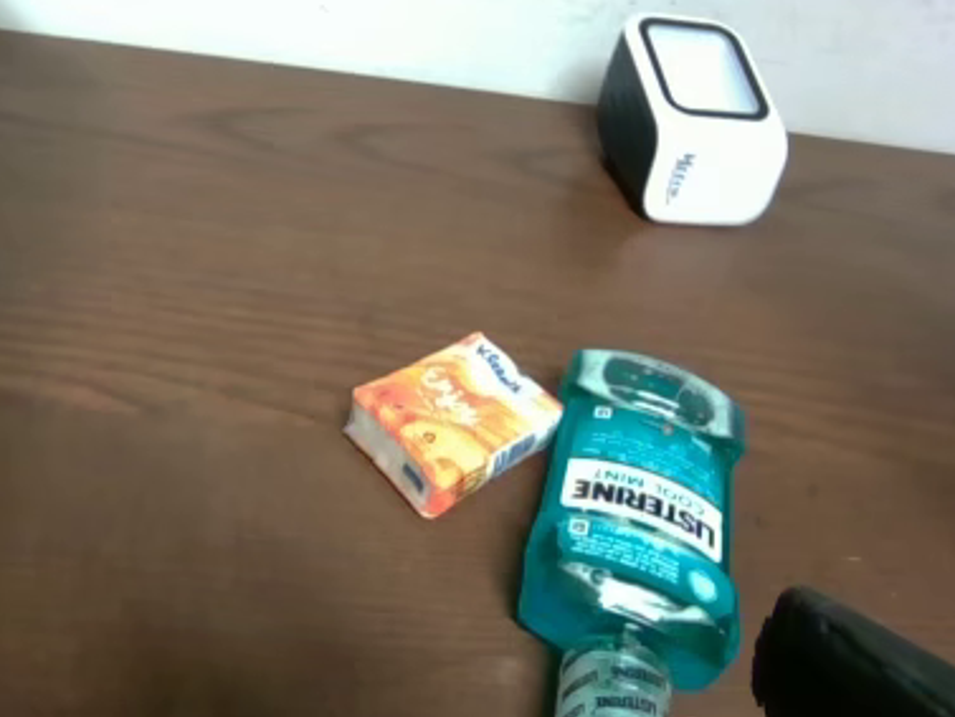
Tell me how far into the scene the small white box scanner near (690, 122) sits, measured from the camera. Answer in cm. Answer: 47.0 centimeters
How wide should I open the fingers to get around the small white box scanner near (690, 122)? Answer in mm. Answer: 112 millimeters
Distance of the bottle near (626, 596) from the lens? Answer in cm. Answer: 25.6 centimeters
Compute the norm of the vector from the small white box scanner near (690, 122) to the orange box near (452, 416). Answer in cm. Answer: 26.7 centimeters
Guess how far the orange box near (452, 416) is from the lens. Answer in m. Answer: 0.315 meters
